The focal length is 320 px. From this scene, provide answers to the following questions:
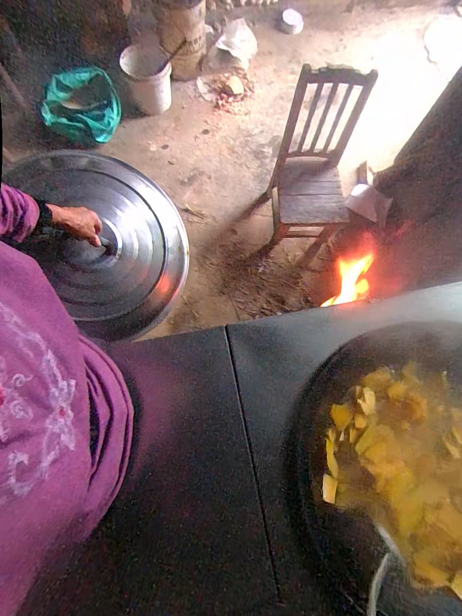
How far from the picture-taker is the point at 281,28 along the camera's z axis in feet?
5.968

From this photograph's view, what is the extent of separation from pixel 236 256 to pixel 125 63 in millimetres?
1110

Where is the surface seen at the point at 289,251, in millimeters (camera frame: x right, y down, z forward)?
(288, -279, 1600)

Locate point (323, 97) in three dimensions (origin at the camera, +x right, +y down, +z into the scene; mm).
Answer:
(481, -1097, 1687)

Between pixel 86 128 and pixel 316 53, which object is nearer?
pixel 86 128

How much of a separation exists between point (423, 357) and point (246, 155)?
144.2 centimetres

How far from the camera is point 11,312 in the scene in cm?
25.8

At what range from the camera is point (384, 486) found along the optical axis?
55.5cm

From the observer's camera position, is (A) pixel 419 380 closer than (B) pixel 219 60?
Yes

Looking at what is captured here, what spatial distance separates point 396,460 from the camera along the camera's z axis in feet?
1.884

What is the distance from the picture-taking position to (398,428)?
0.595 metres

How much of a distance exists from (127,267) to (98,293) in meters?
0.092

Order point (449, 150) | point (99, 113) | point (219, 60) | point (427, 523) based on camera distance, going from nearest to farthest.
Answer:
point (427, 523), point (449, 150), point (99, 113), point (219, 60)

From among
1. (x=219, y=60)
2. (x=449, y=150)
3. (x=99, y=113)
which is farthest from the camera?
(x=219, y=60)

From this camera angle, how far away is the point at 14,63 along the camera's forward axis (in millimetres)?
1466

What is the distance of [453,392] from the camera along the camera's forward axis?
0.626m

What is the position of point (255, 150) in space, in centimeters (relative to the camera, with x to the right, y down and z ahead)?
(12.9, -83.2, 170.8)

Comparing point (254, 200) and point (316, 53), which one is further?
point (316, 53)

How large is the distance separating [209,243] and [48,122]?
94.1cm

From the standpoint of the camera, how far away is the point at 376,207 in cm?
164.6

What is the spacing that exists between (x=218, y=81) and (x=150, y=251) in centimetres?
146.1

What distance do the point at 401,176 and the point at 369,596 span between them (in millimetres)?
1632

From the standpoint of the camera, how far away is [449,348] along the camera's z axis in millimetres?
624
